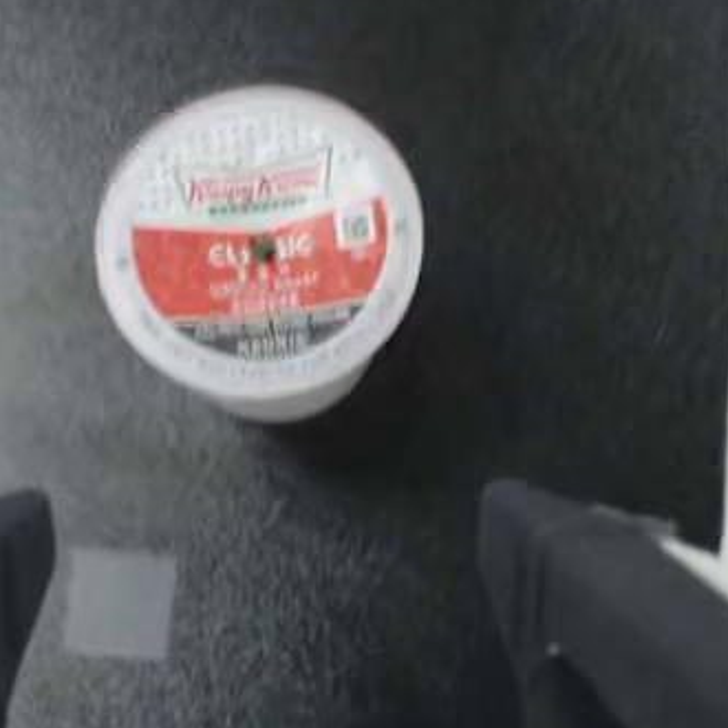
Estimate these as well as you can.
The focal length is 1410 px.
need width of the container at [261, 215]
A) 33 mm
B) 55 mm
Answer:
B)
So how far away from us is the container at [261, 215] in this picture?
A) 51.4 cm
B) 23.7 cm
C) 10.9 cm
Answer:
B)
